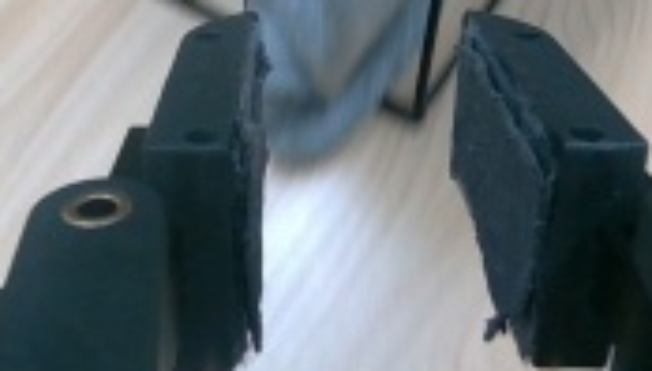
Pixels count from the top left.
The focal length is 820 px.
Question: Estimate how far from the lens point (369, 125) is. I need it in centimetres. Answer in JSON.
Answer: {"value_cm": 24.3}

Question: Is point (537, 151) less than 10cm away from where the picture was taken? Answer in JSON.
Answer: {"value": true}

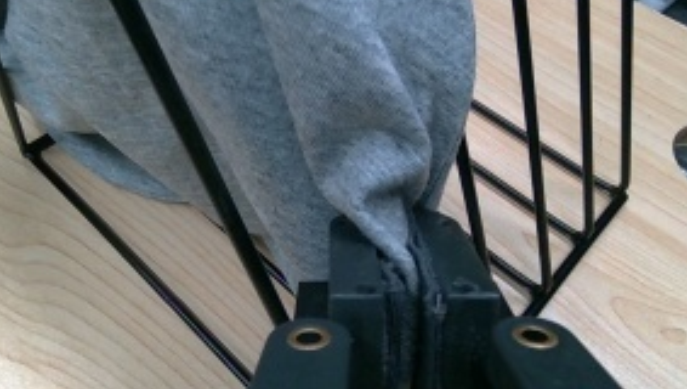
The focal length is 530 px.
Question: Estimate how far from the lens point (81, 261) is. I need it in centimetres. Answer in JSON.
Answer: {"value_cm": 19.0}

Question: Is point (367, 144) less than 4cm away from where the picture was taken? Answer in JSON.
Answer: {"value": false}

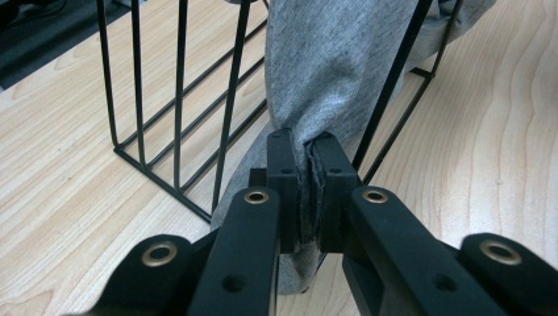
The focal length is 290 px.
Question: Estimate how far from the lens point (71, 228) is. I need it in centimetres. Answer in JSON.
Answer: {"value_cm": 17.7}

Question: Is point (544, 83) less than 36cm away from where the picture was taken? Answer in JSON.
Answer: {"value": true}

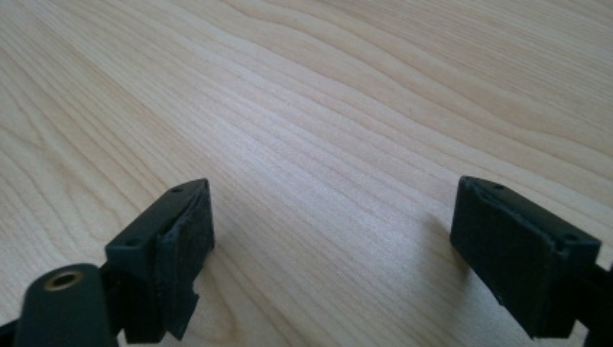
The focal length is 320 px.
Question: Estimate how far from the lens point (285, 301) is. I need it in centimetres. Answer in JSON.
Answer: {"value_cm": 10.1}

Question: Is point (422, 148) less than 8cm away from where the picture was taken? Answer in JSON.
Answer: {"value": false}

